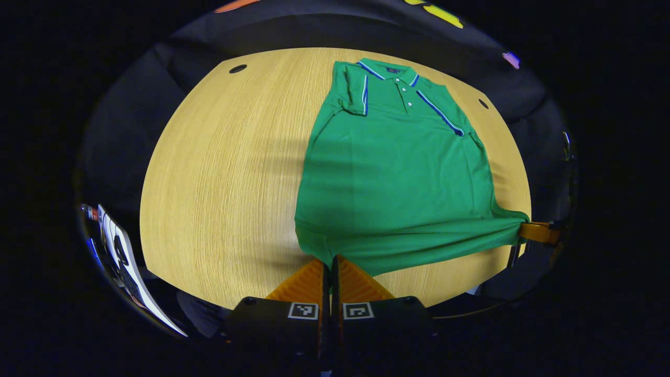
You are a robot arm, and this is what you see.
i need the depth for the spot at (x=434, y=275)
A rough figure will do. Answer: 19 cm.
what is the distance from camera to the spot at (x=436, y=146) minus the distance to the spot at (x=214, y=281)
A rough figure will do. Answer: 8 cm.
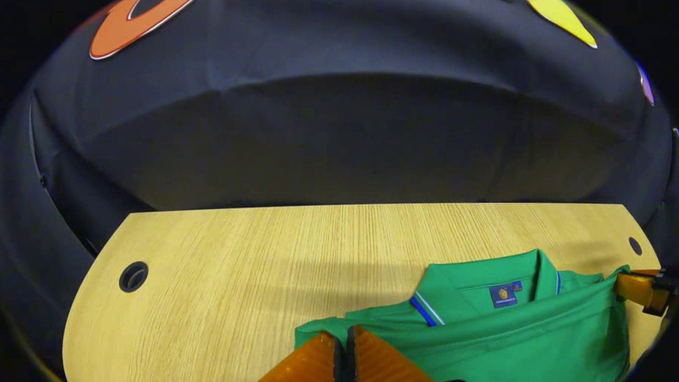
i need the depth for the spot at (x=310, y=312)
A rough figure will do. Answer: 17 cm.
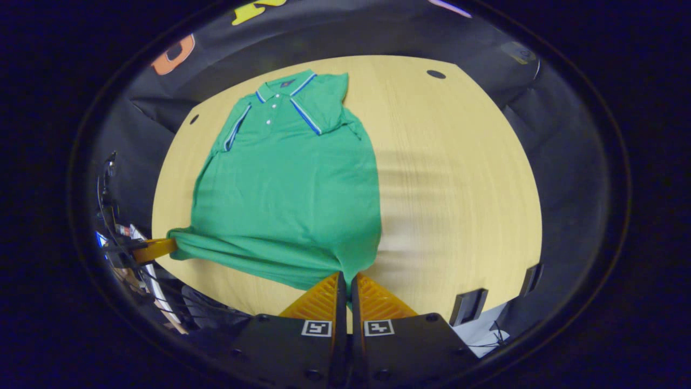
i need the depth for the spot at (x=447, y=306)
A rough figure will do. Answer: 18 cm.
